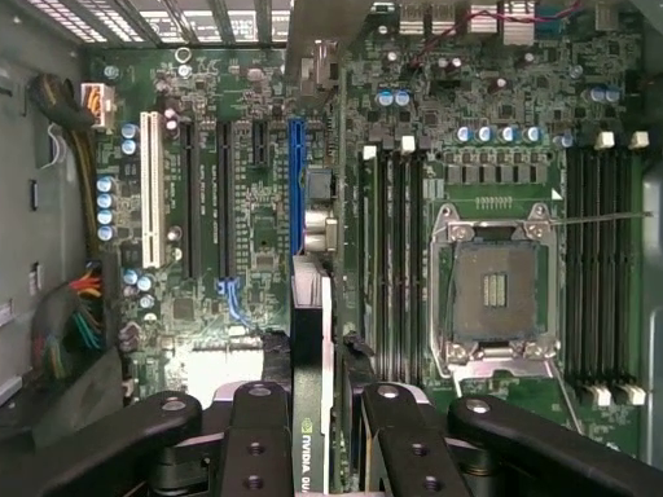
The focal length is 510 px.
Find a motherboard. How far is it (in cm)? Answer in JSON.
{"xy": [456, 175], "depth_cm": 29.1}
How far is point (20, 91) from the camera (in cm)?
22.2
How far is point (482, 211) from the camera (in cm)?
29.8
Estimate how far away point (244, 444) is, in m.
0.085
